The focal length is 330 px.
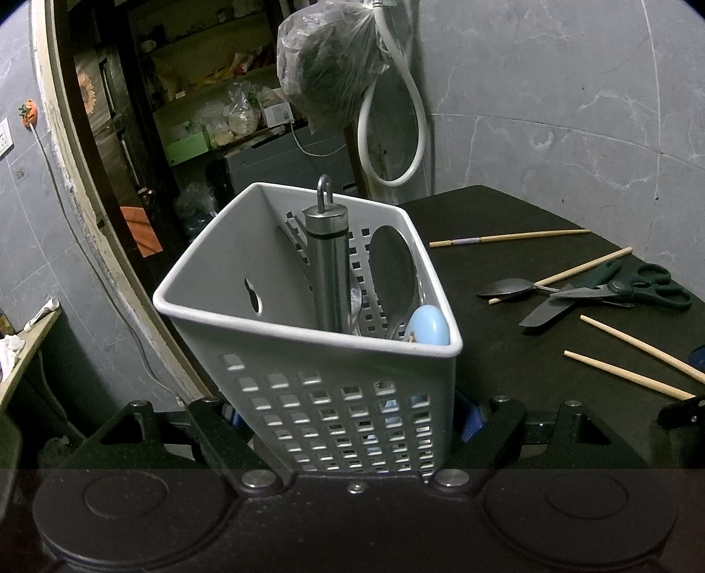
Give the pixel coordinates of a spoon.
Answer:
(395,278)

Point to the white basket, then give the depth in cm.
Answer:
(335,397), 9.5 cm

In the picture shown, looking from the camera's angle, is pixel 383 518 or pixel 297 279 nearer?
pixel 383 518

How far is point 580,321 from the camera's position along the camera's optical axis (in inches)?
10.28

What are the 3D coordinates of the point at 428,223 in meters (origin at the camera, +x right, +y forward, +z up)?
(0.104, 0.491, 0.127)

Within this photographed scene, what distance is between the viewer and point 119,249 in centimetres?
69.6

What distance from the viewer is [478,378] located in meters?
0.245

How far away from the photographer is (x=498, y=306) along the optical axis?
308 millimetres

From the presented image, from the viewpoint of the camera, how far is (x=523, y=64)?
1.155 ft

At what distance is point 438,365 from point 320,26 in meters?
0.602

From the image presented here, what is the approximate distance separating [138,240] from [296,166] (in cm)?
95.0

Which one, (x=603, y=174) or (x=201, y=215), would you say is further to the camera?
(x=201, y=215)

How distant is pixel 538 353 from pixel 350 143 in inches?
30.22

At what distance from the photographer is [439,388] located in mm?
91

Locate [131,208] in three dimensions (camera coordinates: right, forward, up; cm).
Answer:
(-108.9, 125.0, 46.3)

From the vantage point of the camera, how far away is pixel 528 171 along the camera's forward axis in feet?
1.531

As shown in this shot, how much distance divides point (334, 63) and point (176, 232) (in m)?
1.267

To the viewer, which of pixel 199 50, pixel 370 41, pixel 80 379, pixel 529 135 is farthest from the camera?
pixel 199 50

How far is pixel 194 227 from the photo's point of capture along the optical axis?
1512 millimetres
